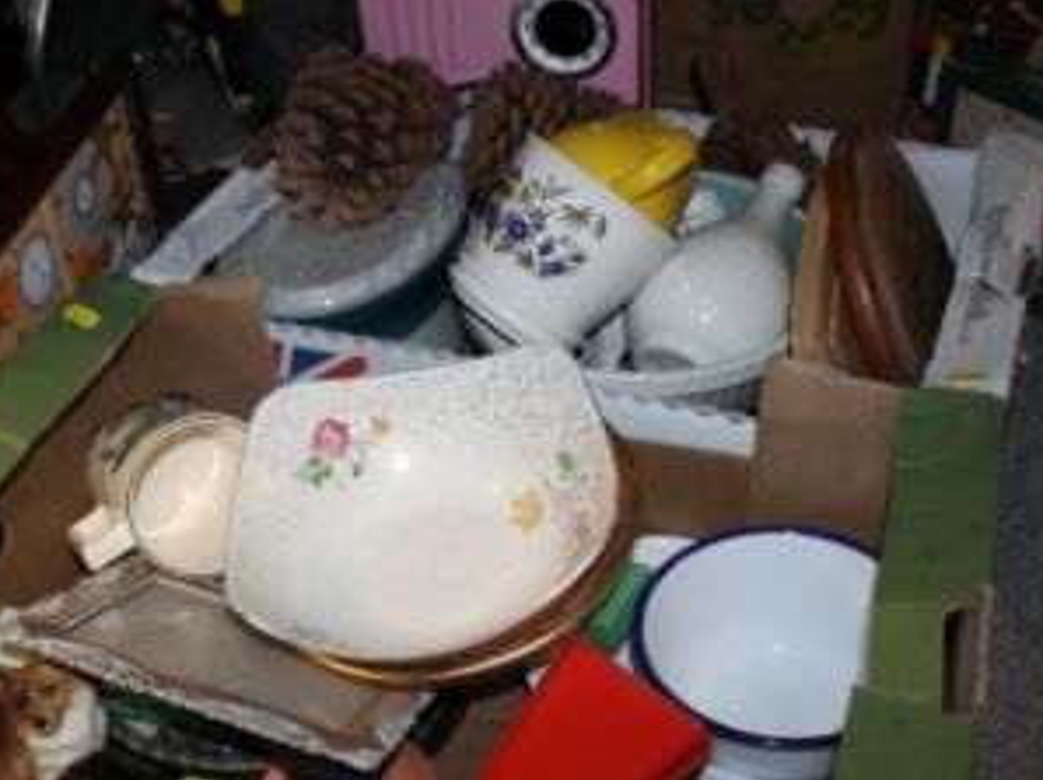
camera depth of the white ceramic vase ... 1.189m
range the white floral ceramic bowl at (418,505) to the grey plastic lid at (348,253) ... 0.304m
farther of the grey plastic lid and the white floral ceramic bowl at (418,505) ... the grey plastic lid
the pink radio range from camera ... 1.437m
the white ceramic vase at (719,285) distance from the pink radio at (516,15) ... 0.335m
pixel (124,655) depth estimate ... 1.128m
